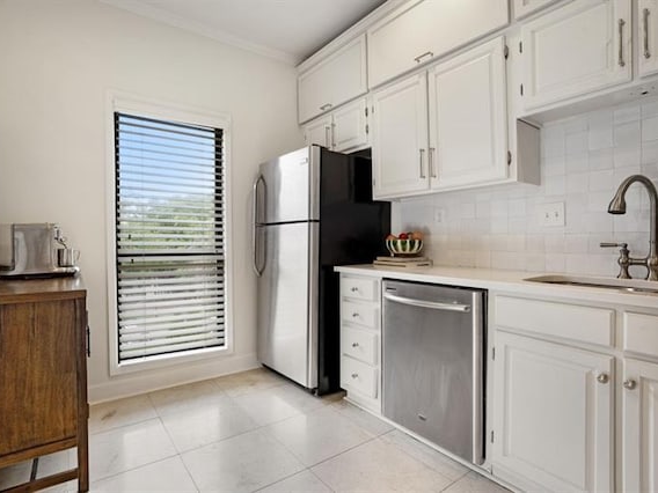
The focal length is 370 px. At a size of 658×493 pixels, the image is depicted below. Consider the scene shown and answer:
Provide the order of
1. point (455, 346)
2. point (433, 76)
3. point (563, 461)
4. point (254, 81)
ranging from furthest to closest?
point (254, 81)
point (433, 76)
point (455, 346)
point (563, 461)

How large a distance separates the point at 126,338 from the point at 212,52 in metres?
2.32

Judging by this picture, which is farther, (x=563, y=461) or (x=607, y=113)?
(x=607, y=113)

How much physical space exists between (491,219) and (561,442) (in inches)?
51.4

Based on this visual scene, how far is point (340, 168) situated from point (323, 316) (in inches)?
41.9

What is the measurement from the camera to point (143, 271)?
107 inches

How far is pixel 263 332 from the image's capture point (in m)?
3.07

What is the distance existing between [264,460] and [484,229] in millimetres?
1846

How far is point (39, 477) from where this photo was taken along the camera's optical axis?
1.70 meters

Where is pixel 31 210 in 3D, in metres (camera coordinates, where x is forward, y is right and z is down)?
(2.29, -1.87, -0.23)

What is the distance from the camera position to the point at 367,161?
2.85 meters

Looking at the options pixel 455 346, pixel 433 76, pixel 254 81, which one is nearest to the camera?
pixel 455 346

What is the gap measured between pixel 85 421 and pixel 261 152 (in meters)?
2.33

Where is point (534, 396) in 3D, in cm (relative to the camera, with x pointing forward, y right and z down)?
(152, 84, 61)

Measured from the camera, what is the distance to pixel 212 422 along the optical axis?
2229 mm

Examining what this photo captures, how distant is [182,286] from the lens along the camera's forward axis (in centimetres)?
287

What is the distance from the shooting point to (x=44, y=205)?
2334mm

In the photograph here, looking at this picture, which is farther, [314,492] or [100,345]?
[100,345]

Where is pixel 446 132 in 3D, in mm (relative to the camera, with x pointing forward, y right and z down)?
(2193, 690, -671)

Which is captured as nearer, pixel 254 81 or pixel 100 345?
pixel 100 345

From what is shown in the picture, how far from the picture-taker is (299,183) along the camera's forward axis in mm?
2625

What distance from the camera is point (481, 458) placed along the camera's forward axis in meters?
1.71

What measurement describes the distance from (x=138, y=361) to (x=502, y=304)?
2458 mm
